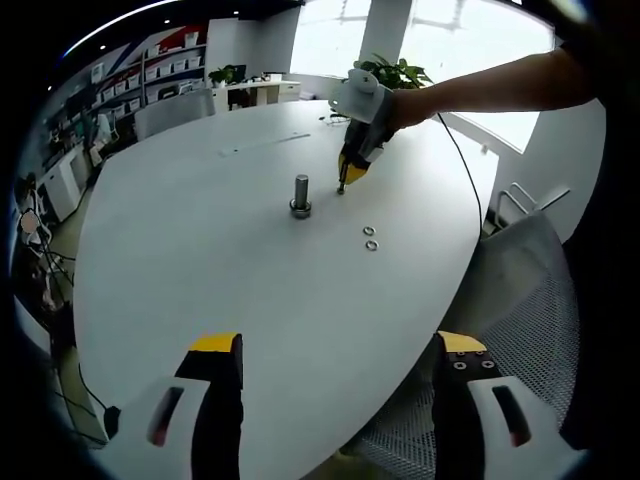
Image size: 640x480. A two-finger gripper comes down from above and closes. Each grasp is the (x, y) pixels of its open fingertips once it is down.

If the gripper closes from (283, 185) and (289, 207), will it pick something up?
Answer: No

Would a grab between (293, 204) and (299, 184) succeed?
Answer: Yes

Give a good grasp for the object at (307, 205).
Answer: [[286, 196], [316, 196]]

